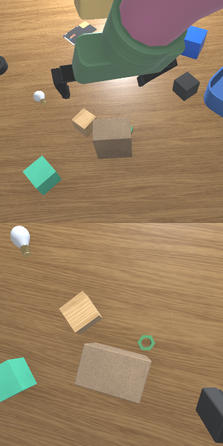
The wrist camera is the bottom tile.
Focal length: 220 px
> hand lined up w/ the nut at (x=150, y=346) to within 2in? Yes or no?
no
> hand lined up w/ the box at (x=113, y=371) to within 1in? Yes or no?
no
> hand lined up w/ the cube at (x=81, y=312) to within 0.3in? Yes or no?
no
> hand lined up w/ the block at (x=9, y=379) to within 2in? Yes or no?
no
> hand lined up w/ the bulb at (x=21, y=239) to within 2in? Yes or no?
no
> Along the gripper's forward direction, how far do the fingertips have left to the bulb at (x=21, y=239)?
about 24.9cm
